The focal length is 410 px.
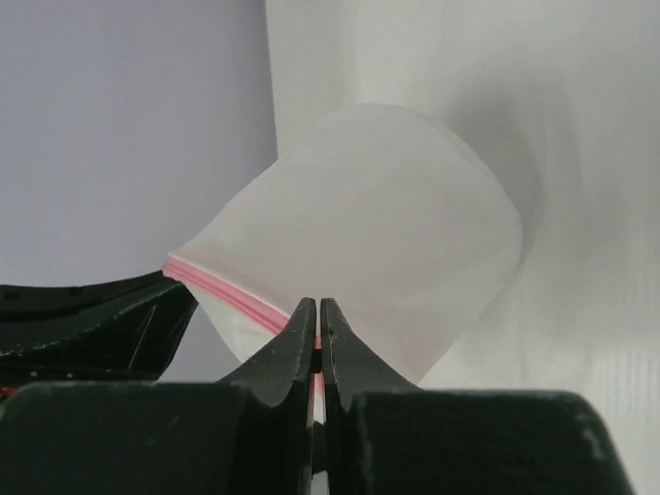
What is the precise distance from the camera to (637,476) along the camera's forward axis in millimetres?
211

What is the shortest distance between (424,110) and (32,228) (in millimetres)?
645

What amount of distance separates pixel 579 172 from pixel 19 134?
76.6 centimetres

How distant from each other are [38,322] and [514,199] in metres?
0.30

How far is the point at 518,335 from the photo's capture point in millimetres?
273

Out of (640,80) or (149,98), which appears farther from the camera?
(149,98)

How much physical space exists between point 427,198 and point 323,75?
365 mm

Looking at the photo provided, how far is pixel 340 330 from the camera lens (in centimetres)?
11.1

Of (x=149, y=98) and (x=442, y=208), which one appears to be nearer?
(x=442, y=208)

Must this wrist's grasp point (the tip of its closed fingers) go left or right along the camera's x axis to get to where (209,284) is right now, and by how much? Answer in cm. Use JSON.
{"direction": "left", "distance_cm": 5.2}

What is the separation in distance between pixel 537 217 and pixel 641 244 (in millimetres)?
61

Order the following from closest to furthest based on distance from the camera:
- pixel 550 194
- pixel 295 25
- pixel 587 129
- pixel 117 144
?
pixel 587 129
pixel 550 194
pixel 295 25
pixel 117 144

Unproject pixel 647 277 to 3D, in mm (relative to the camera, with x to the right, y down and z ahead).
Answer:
(156, 13, 196)

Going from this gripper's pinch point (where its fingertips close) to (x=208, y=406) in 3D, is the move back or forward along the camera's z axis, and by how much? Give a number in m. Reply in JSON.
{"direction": "back", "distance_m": 0.116}

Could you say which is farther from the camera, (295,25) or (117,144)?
(117,144)

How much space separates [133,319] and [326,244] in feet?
0.45

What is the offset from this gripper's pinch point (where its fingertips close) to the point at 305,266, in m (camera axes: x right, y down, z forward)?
(-0.008, -0.013, 0.044)

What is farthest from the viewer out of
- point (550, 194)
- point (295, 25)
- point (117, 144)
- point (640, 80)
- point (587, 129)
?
point (117, 144)

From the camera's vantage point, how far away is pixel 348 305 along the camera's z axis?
186 mm

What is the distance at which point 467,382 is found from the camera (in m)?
0.33

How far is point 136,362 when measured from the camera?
0.26 metres

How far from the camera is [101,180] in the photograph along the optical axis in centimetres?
68.4

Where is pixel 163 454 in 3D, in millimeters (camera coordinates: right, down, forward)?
(-13, 16, 31)

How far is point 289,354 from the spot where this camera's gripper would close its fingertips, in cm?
5.6

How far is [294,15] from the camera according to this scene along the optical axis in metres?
0.59

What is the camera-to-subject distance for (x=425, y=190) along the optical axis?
216mm

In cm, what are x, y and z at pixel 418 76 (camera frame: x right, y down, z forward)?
(7.5, -14.8, 34.2)
